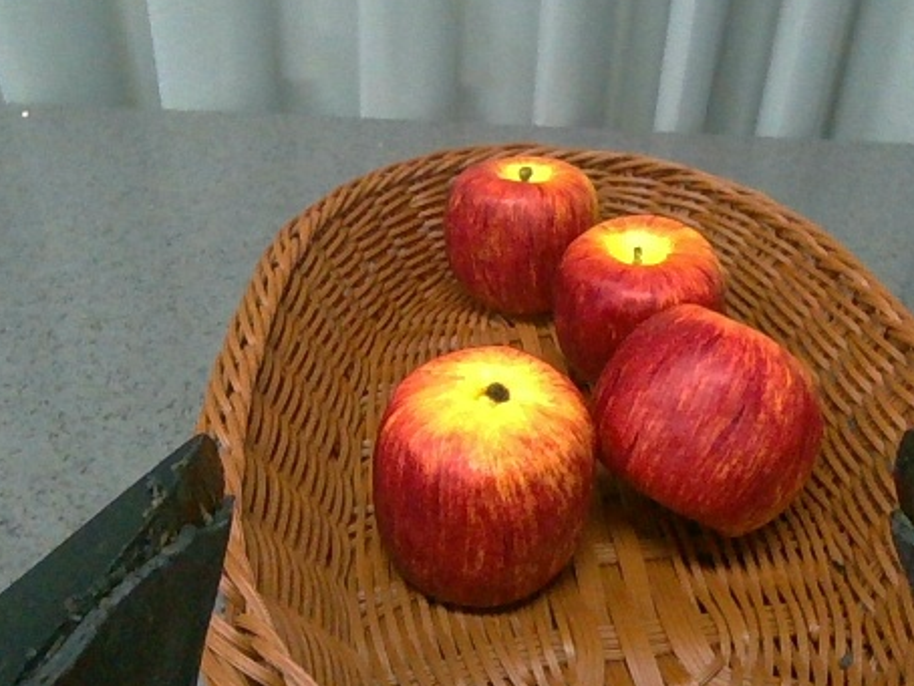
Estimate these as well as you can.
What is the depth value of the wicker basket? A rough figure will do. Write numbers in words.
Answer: twenty-three centimetres
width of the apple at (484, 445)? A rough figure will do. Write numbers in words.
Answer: six centimetres
